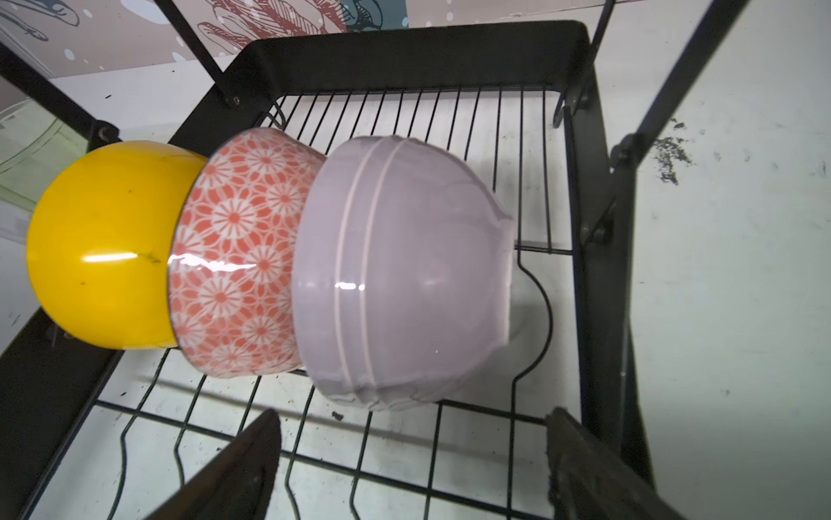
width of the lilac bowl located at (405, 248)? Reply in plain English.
7.1 cm, roughly.
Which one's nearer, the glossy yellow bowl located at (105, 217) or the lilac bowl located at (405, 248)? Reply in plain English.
The lilac bowl is closer to the camera.
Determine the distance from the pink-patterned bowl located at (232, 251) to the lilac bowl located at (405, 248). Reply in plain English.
The distance is about 6.2 cm.
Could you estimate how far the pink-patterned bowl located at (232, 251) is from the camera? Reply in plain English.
10.1 cm from the camera.
